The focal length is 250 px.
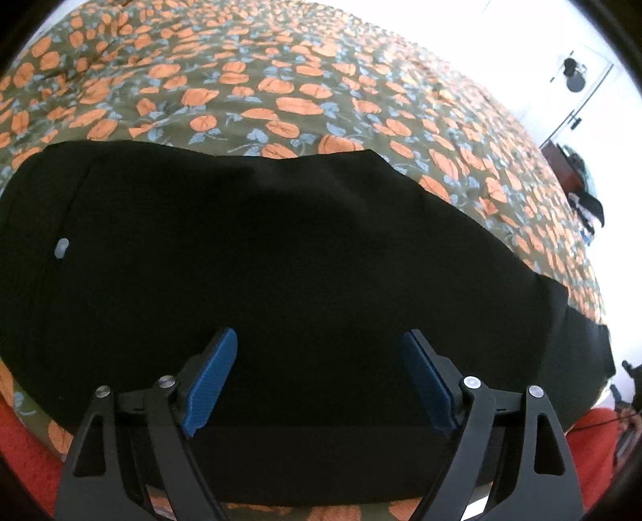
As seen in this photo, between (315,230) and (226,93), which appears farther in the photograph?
(226,93)

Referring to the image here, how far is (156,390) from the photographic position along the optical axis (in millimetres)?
61

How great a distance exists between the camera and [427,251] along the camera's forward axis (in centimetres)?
16.1

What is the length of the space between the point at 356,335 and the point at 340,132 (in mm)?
202

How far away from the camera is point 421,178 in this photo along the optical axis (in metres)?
0.232

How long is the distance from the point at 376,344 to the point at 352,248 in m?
0.057

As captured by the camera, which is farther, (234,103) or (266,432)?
(234,103)

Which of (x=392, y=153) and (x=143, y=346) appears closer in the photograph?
(x=143, y=346)

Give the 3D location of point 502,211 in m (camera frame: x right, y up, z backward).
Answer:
(0.267, 0.077, -0.279)

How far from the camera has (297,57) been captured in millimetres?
324

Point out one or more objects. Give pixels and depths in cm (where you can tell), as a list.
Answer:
- small pale button (61, 247)
- floral bedspread (281, 80): 26.7 cm

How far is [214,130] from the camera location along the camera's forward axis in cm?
18.3

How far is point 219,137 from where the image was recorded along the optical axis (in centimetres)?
18.0

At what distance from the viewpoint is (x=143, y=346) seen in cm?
9.3

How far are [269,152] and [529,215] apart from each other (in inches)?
16.92

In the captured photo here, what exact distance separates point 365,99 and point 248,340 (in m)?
0.351

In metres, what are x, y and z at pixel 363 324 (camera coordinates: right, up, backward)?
(0.024, -0.032, -0.129)

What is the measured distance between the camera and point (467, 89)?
0.637m
